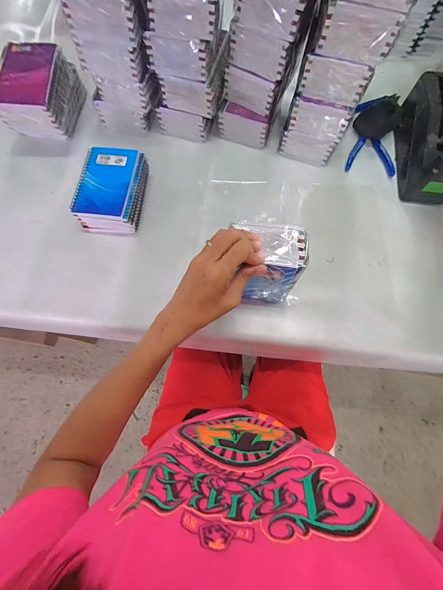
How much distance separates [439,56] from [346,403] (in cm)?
108.2

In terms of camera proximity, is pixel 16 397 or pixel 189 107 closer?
pixel 189 107

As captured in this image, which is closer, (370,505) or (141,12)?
(370,505)

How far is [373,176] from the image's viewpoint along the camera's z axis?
515mm

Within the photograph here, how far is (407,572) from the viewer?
16.9cm

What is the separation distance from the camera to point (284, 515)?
21.9 cm

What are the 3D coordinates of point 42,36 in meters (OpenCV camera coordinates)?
(-0.368, -0.532, 0.575)

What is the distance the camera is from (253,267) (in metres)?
0.324

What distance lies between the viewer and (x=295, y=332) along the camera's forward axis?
438 mm

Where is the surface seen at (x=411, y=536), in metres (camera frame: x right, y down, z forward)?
(0.127, 0.161, 0.187)

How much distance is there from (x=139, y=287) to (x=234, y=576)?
36.8 cm

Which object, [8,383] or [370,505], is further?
[8,383]

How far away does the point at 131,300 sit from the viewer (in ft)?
1.489

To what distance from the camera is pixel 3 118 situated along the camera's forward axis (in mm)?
448

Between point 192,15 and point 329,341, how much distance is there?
490mm

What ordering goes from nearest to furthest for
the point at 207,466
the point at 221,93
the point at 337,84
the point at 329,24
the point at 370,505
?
the point at 370,505 → the point at 207,466 → the point at 329,24 → the point at 337,84 → the point at 221,93

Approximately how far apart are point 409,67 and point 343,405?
107.8 cm

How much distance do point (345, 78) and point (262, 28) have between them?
133 millimetres

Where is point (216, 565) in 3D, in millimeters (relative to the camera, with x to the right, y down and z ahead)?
(-3, 175, 181)

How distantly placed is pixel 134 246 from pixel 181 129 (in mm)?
244

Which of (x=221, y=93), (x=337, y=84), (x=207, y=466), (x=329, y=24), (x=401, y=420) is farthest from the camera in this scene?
(x=401, y=420)

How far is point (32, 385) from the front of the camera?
1.088m

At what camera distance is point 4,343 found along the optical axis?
111.5cm
